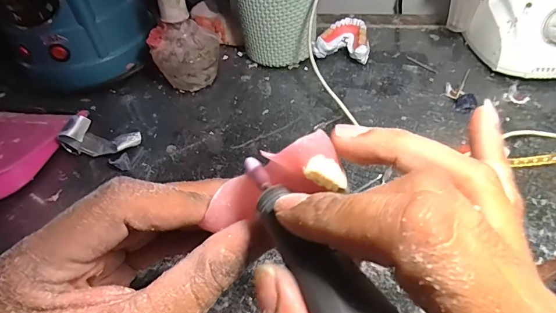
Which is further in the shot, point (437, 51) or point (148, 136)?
point (437, 51)

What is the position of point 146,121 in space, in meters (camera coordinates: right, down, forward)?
(-0.141, -0.037, 0.413)

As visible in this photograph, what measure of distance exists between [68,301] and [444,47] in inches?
18.28

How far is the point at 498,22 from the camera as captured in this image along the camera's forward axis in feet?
1.291

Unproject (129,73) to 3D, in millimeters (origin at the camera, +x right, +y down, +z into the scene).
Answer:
(-183, -102, 471)

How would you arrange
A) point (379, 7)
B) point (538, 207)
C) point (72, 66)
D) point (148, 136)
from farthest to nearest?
point (379, 7)
point (72, 66)
point (148, 136)
point (538, 207)

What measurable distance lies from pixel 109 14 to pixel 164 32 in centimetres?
8.7

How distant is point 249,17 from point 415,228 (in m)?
0.376

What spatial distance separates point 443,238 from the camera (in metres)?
0.085

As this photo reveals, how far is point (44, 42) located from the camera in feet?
1.383

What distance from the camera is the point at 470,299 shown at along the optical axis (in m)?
0.083

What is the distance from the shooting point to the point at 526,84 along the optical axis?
0.399 m

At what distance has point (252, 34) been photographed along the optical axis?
1.423 ft

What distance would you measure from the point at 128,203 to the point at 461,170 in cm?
11.3

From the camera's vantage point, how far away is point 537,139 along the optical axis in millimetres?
343

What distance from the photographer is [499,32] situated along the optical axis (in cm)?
39.3

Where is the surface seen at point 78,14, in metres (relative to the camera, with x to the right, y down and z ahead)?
(-0.213, -0.151, 0.409)

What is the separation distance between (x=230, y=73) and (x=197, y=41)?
6.8 centimetres

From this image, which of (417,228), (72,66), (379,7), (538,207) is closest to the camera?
(417,228)

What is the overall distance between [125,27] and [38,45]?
0.318 feet

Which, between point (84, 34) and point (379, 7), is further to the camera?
point (379, 7)

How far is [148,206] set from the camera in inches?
5.31
